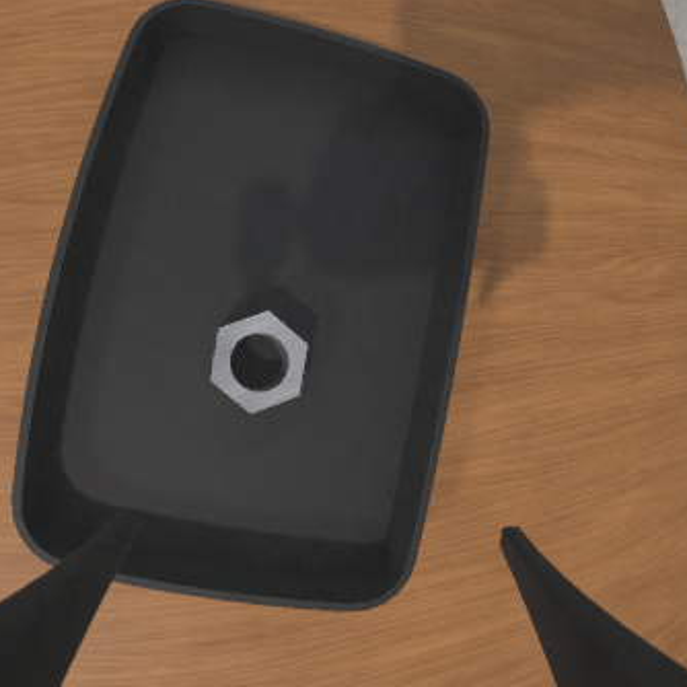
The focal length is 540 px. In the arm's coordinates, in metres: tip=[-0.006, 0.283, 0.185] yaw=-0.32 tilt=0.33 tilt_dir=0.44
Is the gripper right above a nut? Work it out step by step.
Nut: at (291, 363)
Where the gripper would land: (268, 460)
Gap right in the image ≈ 0.004 m
Gap up in the image ≈ 0.038 m
Image right, in the arm's axes = (cos(yaw), sin(yaw)) = (cos(-0.32), sin(-0.32)) = (0.949, -0.315)
Image up, in the arm's axes = (-sin(yaw), cos(yaw)) = (0.315, 0.949)
Move = gap right × image right + gap up × image up = 0.004 × (0.949, -0.315) + 0.038 × (0.315, 0.949) = (0.016, 0.035) m
Target = tip + move = (-0.006, 0.283) + (0.016, 0.035) = (0.010, 0.318) m
Length of the move = √(0.016² + 0.035²) = 0.038 m
Lined up (within 0.02 m)? 0.038 ≥ 0.02, so no
